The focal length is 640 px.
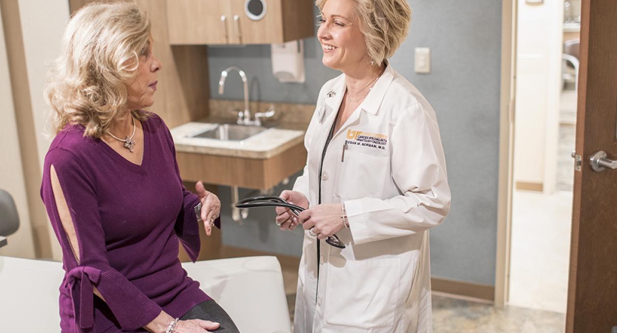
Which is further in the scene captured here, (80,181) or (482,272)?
(482,272)

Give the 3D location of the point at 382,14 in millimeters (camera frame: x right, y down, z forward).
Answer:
(203, -415, 1737)

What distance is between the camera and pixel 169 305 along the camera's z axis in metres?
1.68

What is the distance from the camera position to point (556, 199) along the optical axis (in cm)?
481

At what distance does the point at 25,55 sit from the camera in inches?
108

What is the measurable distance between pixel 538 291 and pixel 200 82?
2170 millimetres

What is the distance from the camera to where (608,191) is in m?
2.23

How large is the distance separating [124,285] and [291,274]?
2.23m

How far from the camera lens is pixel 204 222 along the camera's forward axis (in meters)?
1.75

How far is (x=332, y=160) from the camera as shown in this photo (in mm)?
1843

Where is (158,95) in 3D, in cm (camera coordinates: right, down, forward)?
(-78, -37, 331)

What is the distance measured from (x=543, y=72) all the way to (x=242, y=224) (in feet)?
8.01

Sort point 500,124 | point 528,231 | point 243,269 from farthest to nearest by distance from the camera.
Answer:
point 528,231 > point 500,124 > point 243,269

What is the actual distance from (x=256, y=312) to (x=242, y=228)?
1941 mm

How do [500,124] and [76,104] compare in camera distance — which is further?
[500,124]

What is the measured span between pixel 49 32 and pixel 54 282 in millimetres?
1337

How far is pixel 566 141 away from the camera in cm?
639

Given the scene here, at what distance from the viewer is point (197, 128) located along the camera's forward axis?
3.46 meters

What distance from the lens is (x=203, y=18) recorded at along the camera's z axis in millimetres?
3198

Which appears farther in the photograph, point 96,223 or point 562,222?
point 562,222

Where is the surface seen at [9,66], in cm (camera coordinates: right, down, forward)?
(-131, -44, 277)

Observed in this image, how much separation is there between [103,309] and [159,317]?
5.7 inches

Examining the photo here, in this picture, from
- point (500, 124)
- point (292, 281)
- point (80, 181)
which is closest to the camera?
point (80, 181)
